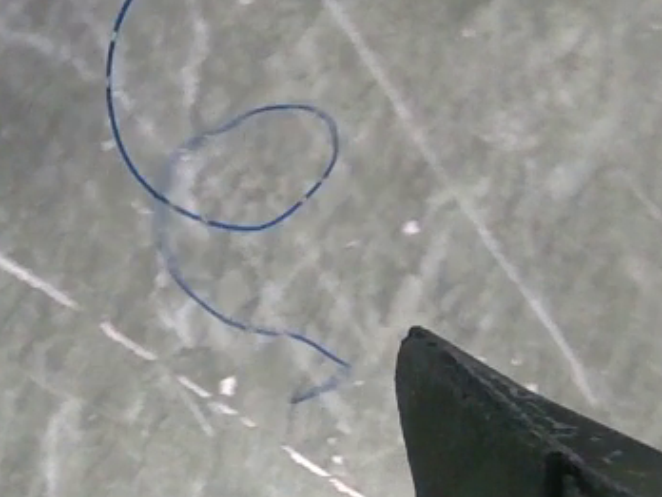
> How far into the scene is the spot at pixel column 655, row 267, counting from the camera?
16.7 inches
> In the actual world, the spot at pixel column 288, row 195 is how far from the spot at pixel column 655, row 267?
7.2 inches
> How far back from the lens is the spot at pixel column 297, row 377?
14.9 inches
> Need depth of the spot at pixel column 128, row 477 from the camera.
14.1 inches
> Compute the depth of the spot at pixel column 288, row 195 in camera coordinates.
15.1 inches
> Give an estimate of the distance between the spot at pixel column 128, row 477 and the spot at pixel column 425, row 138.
8.2 inches
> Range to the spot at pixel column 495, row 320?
15.9 inches
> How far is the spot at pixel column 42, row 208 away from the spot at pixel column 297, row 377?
5.5 inches
